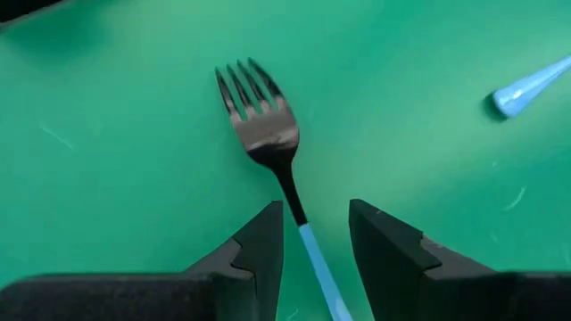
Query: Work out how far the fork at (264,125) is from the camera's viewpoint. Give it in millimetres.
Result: About 132 mm.
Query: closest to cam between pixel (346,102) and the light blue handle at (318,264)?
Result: The light blue handle at (318,264).
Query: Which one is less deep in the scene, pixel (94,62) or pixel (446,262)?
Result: Pixel (446,262).
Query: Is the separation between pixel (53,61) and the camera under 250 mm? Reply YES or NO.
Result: YES.
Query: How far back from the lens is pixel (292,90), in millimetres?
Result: About 155 mm.
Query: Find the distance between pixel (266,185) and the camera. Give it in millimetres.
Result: About 141 mm.
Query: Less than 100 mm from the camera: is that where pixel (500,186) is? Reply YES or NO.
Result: NO.
